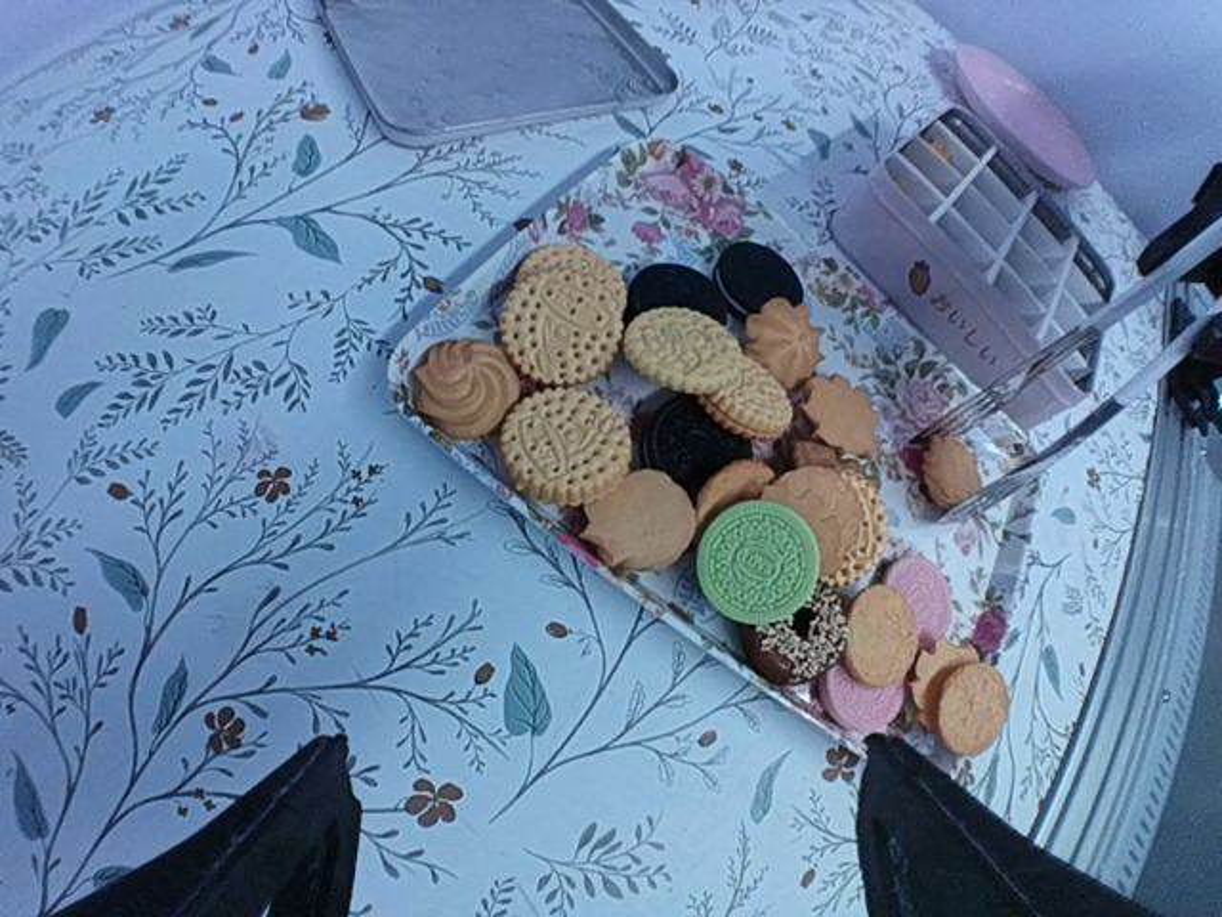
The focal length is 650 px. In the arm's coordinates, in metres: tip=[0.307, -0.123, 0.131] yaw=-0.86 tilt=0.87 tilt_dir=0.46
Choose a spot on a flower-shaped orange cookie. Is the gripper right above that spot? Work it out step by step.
Flower-shaped orange cookie: pixel (842, 415)
Where the gripper would land: (500, 737)
Offset right in the picture: about 0.142 m
Offset up in the picture: about 0.133 m
Picture right, in the arm's axes = (cos(yaw), sin(yaw)) = (cos(-0.86), sin(-0.86)) = (0.652, -0.758)
Picture up, in the arm's axes = (-sin(yaw), cos(yaw)) = (0.758, 0.652)
Move = offset right * picture right + offset up * picture up = 0.142 * (0.652, -0.758) + 0.133 * (0.758, 0.652) = (0.193, -0.021) m
Target = tip + move = (0.307, -0.123) + (0.193, -0.021) = (0.500, -0.144) m
Length of the move = sqrt(0.193^2 + (-0.021)^2) = 0.194 m
Lined up (within 0.02 m)? 0.194 >= 0.02, so no
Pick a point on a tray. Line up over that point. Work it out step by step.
Tray: pixel (652, 209)
Where the gripper would land: (500, 737)
Offset right in the picture: about 0.061 m
Offset up in the picture: about 0.246 m
Picture right, in the arm's axes = (cos(yaw), sin(yaw)) = (cos(-0.86), sin(-0.86)) = (0.652, -0.758)
Picture up, in the arm's axes = (-sin(yaw), cos(yaw)) = (0.758, 0.652)
Move = offset right * picture right + offset up * picture up = 0.061 * (0.652, -0.758) + 0.246 * (0.758, 0.652) = (0.226, 0.114) m
Target = tip + move = (0.307, -0.123) + (0.226, 0.114) = (0.533, -0.009) m
Length of the move = sqrt(0.226^2 + 0.114^2) = 0.253 m
Lined up before the move (within 0.02 m)? 0.253 >= 0.02, so no
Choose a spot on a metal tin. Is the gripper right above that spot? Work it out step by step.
Metal tin: pixel (443, 71)
Where the gripper would land: (500, 737)
Offset right in the picture: about -0.059 m
Offset up in the picture: about 0.330 m
Picture right, in the arm's axes = (cos(yaw), sin(yaw)) = (cos(-0.86), sin(-0.86)) = (0.652, -0.758)
Picture up, in the arm's axes = (-sin(yaw), cos(yaw)) = (0.758, 0.652)
Move = offset right * picture right + offset up * picture up = -0.059 * (0.652, -0.758) + 0.330 * (0.758, 0.652) = (0.212, 0.260) m
Target = tip + move = (0.307, -0.123) + (0.212, 0.260) = (0.519, 0.137) m
Length of the move = sqrt(0.212^2 + 0.260^2) = 0.335 m
Lined up (within 0.02 m)? 0.335 >= 0.02, so no
